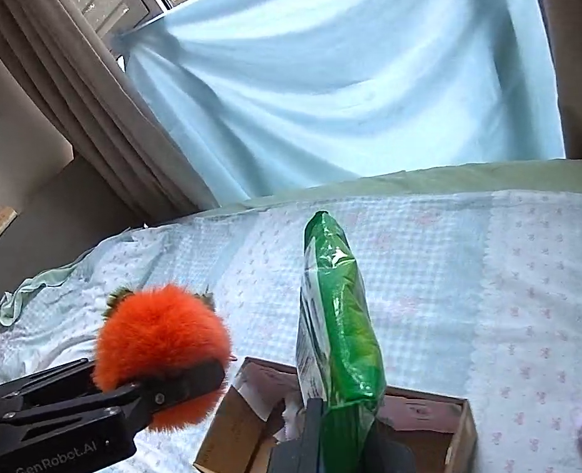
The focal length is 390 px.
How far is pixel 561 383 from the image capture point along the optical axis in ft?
1.15

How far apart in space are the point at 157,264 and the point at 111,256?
0.16m

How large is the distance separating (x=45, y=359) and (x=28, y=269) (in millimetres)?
481

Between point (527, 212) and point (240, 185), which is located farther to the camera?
point (240, 185)

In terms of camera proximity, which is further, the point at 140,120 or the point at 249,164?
the point at 249,164

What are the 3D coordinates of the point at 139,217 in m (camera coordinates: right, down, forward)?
(-0.637, -0.100, 1.538)

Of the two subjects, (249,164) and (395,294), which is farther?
(249,164)

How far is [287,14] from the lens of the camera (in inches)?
36.35

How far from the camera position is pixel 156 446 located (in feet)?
2.02

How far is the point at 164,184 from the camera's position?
1.35 m

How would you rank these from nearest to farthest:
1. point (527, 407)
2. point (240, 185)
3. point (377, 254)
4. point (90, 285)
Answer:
point (527, 407) < point (377, 254) < point (90, 285) < point (240, 185)

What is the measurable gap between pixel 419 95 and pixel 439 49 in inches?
5.81

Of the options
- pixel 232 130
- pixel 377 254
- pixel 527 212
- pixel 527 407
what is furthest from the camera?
pixel 232 130

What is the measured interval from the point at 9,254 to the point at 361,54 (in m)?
1.36

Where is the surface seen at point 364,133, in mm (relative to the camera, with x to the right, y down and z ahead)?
(207, -308, 1088)

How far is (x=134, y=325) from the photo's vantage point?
0.16m

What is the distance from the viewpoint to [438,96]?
0.90 m

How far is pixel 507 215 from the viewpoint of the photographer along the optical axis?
0.59m

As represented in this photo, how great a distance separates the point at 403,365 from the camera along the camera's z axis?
0.50m

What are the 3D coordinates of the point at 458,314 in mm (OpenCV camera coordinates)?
(241, 107, 508)

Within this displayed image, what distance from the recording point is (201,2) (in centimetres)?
98.8

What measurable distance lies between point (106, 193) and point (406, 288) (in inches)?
51.92

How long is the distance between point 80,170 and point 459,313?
1.49 metres
